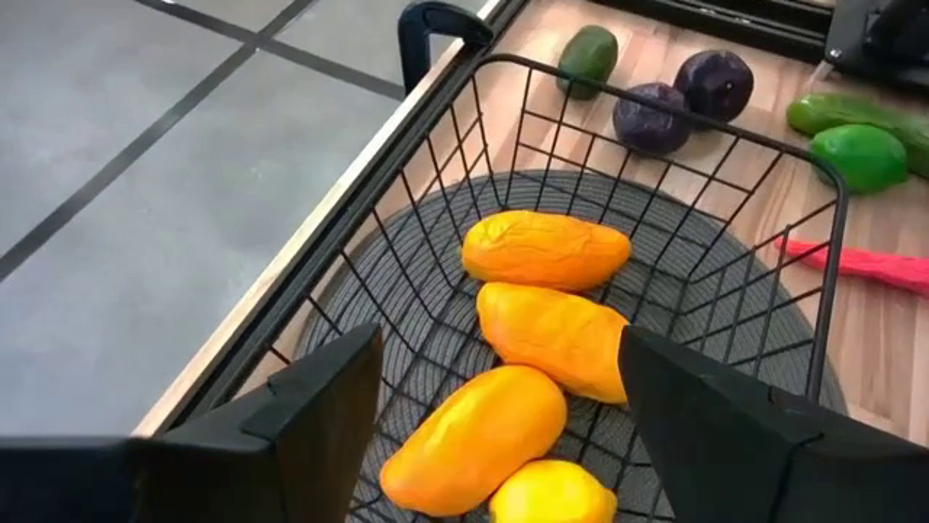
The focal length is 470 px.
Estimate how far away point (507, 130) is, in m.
0.432
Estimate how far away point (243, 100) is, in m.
1.622
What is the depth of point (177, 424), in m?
0.296
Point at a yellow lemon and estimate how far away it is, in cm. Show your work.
Location: (552, 493)
Opposite edges: (497, 491), (611, 491)
Span in the image = 611 - 497 = 114 px
Physical span ≈ 6.1 cm
Depth = focal length * physical span / span in the image = 470 * 6.1 / 114 = 25.1 cm
